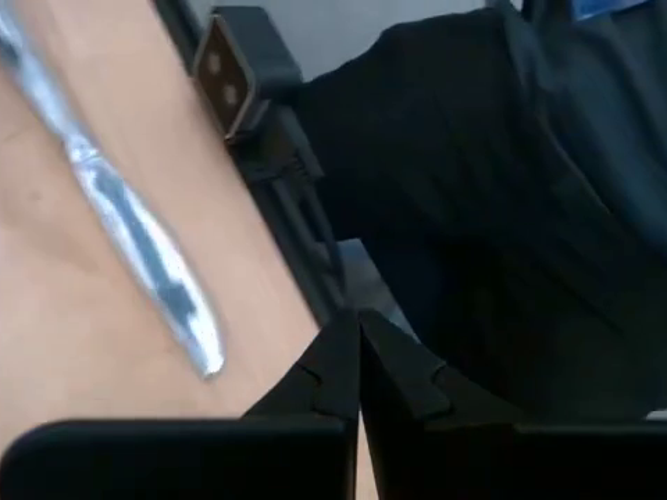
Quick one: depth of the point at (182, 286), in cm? 19.2cm.
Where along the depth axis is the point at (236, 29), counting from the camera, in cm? 18.4cm.
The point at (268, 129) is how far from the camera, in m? 0.205m.
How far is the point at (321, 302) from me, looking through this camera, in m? 0.215m.
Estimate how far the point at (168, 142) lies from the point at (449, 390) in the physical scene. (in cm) 19.1cm.
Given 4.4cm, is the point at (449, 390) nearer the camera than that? No.
